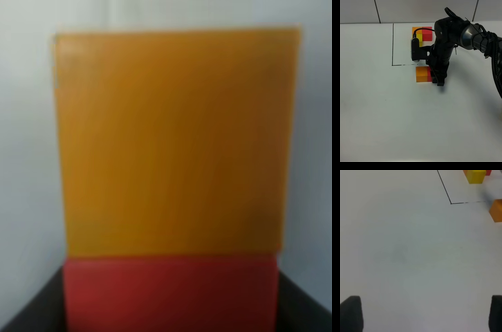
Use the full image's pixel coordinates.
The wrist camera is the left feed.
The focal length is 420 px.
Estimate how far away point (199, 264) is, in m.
0.092
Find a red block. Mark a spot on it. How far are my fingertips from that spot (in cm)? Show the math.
Where the fingertips would meet: pixel (154, 271), depth: about 12.0 cm
Red block: pixel (172, 290), depth: about 9.3 cm
Forward = object depth - fingertip depth = 9.3 - 12.0 = -2.7 cm
Right of the fingertips: about 0.3 cm
Down from the fingertips: about -0.3 cm
Straight-line distance = sqrt(forward^2 + right^2 + down^2) = sqrt((-2.7)^2 + 0.3^2 + (-0.3)^2) = 2.7 cm
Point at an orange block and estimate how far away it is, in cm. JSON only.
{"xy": [174, 138], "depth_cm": 8.8}
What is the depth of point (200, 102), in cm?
8.6
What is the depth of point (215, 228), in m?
0.092
